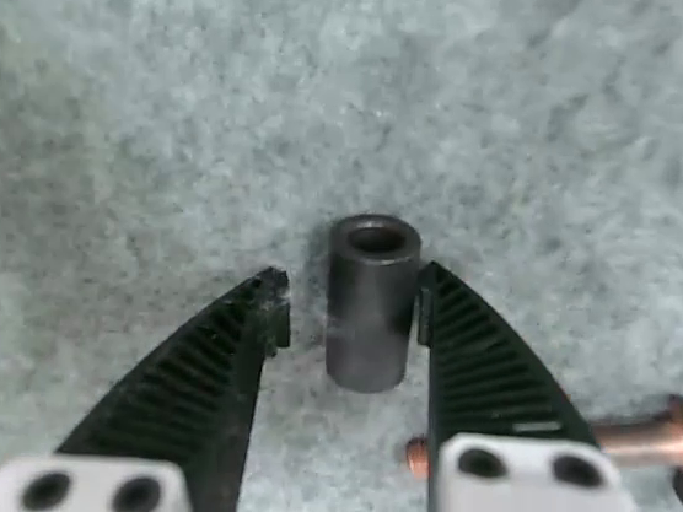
Operator: Which one is more in the foreground, the copper bolt or the upright black sleeve?
Robot: The upright black sleeve is the nearer one.
Operator: Check whether the width of the upright black sleeve is under 40 mm. True or false?
Robot: True.
Operator: how far is the upright black sleeve @ (371,297) from the copper bolt @ (661,440) in real life
Robot: It comes to 82 mm.
Operator: Length of the upright black sleeve (longest side)?
Robot: Approximately 39 mm.
